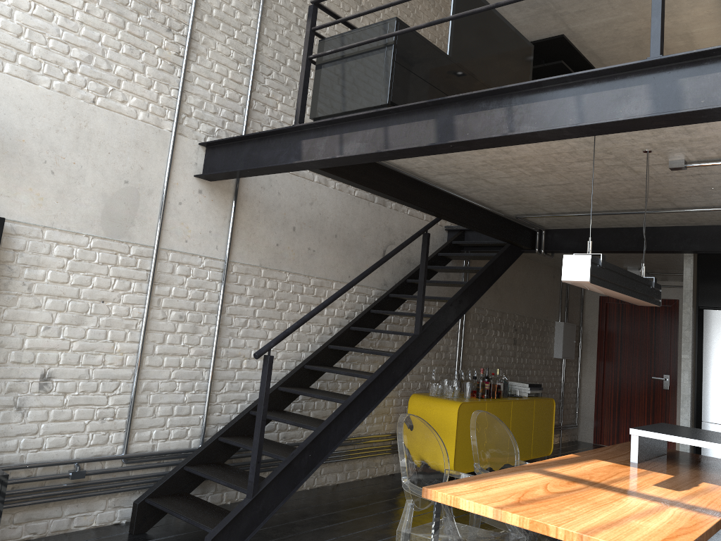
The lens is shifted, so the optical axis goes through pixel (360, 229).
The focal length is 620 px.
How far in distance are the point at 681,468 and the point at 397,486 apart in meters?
2.61

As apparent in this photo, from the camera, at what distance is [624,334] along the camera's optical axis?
939 cm

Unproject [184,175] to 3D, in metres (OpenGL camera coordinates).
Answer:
(-1.20, 0.37, -4.26)

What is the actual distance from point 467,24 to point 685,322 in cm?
369

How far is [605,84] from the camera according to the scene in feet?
8.56

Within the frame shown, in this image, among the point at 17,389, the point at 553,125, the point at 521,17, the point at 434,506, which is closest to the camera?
the point at 434,506

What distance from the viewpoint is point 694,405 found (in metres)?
6.00

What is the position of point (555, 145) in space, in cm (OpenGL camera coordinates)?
(111, 48, -355)

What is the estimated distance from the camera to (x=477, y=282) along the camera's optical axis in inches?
215

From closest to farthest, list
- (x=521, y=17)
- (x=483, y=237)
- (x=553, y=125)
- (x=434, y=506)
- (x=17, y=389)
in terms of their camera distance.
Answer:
(x=434, y=506) → (x=553, y=125) → (x=17, y=389) → (x=483, y=237) → (x=521, y=17)

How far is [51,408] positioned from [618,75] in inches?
135

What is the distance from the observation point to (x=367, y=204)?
577cm

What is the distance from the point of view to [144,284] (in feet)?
13.2

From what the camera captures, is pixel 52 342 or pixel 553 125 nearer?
pixel 553 125

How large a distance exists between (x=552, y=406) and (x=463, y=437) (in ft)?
6.52

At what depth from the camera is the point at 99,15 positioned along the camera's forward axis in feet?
12.6

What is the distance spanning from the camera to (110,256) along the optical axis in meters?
3.84

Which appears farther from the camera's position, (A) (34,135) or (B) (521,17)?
(B) (521,17)

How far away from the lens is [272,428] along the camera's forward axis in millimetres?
4820

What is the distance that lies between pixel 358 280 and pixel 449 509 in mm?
1836

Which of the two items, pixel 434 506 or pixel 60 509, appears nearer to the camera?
pixel 434 506

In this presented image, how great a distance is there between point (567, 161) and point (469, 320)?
3615 mm

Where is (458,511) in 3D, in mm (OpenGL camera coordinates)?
(771, -2222, -4928)
